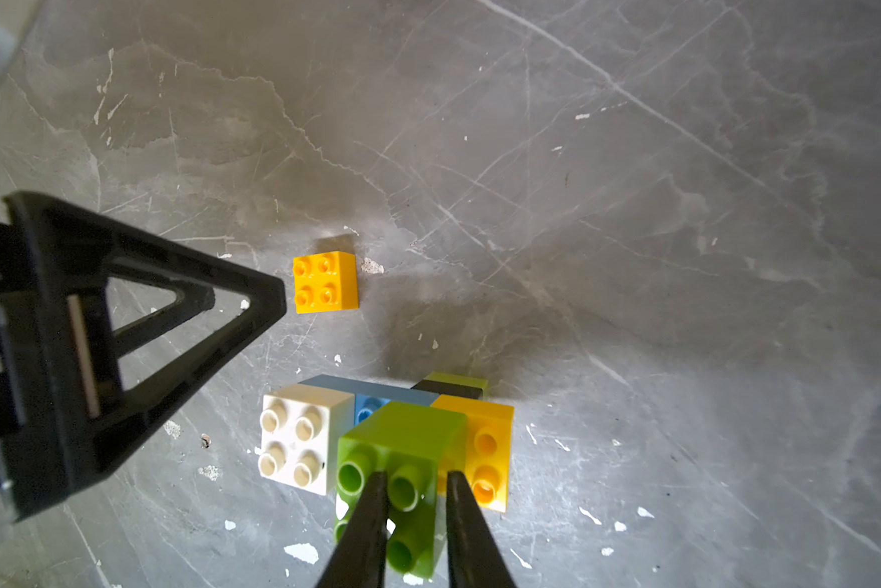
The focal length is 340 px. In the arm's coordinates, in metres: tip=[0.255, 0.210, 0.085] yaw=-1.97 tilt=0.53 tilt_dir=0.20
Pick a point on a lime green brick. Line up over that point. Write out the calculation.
Lime green brick: at (449, 378)
Spot straight below the gripper: (415, 488)
Gap right in the picture ~ -0.007 m, ignoring height (the point only appears right of the landing spot because of the viewpoint)
Gap up in the picture ~ 0.010 m
Picture right, in the arm's axes = (cos(yaw), sin(yaw)) = (cos(-1.97), sin(-1.97)) = (-0.389, -0.921)
Picture up, in the arm's axes = (-sin(yaw), cos(yaw)) = (0.921, -0.389)
Move = gap right * picture right + gap up * picture up = -0.007 * (-0.389, -0.921) + 0.010 * (0.921, -0.389) = (0.012, 0.003) m
Target = tip + move = (0.255, 0.210) + (0.012, 0.003) = (0.267, 0.213) m
Length of the move = sqrt(0.012**2 + 0.003**2) = 0.012 m
Lined up already (within 0.02 m)? 0.012 < 0.02, so yes
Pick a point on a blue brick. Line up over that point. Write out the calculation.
Blue brick: at (372, 394)
Spot straight below the gripper: (415, 488)
Gap right in the picture ~ -0.027 m
Gap up in the picture ~ 0.013 m
Picture right, in the arm's axes = (cos(yaw), sin(yaw)) = (cos(-1.97), sin(-1.97)) = (-0.389, -0.921)
Picture up, in the arm's axes = (-sin(yaw), cos(yaw)) = (0.921, -0.389)
Move = gap right * picture right + gap up * picture up = -0.027 * (-0.389, -0.921) + 0.013 * (0.921, -0.389) = (0.022, 0.020) m
Target = tip + move = (0.255, 0.210) + (0.022, 0.020) = (0.277, 0.230) m
Length of the move = sqrt(0.022**2 + 0.020**2) = 0.030 m
Lined up already (within 0.02 m)? 0.030 >= 0.02, so no
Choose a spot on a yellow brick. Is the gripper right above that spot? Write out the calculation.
Yellow brick: at (325, 274)
Spot straight below the gripper: (415, 488)
Gap right in the picture ~ -0.072 m
Gap up in the picture ~ 0.058 m
Picture right, in the arm's axes = (cos(yaw), sin(yaw)) = (cos(-1.97), sin(-1.97)) = (-0.389, -0.921)
Picture up, in the arm's axes = (-sin(yaw), cos(yaw)) = (0.921, -0.389)
Move = gap right * picture right + gap up * picture up = -0.072 * (-0.389, -0.921) + 0.058 * (0.921, -0.389) = (0.081, 0.044) m
Target = tip + move = (0.255, 0.210) + (0.081, 0.044) = (0.336, 0.254) m
Length of the move = sqrt(0.081**2 + 0.044**2) = 0.092 m
Lined up (within 0.02 m)? 0.092 >= 0.02, so no
